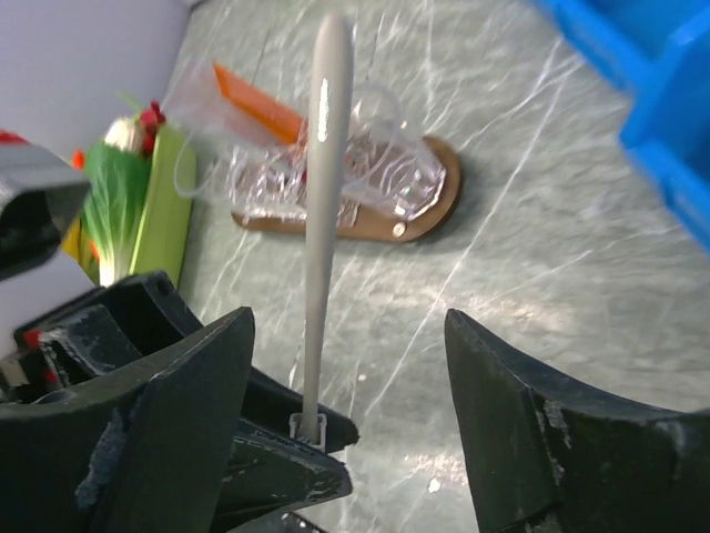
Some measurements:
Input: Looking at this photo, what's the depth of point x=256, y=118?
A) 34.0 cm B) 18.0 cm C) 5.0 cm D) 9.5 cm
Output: A
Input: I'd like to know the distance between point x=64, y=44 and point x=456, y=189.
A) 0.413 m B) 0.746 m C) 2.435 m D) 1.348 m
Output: B
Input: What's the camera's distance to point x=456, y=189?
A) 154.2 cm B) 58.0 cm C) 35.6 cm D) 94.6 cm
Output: C
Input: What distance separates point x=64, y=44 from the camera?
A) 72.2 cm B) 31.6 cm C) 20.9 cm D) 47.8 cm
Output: A
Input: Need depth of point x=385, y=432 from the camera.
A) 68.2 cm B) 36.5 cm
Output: B
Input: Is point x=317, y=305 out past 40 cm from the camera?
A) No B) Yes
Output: A
